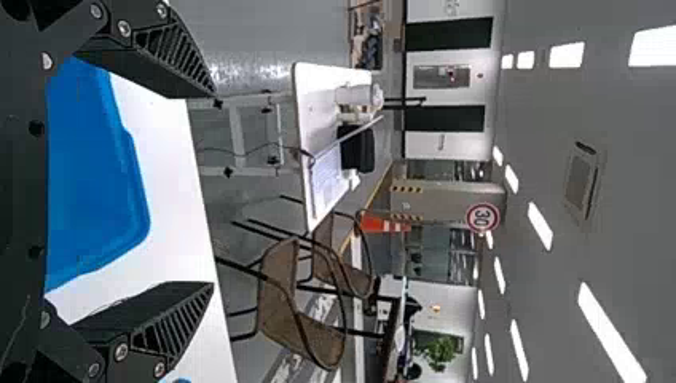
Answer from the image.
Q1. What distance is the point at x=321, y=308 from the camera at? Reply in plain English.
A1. Its depth is about 3.78 meters.

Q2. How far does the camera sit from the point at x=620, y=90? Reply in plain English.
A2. 3.19 meters.

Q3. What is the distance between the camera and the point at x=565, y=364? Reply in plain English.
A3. 4.08 meters, roughly.

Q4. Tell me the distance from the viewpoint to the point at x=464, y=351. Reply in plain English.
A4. I'd say 9.48 meters.

